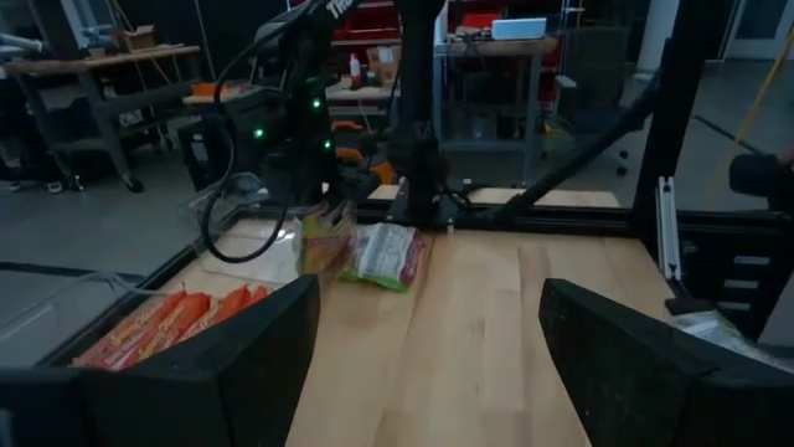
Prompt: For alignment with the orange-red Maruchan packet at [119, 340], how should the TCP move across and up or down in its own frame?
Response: 10.2 in to the left, 6.3 in down

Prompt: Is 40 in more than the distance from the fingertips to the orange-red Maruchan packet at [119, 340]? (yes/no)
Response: Yes

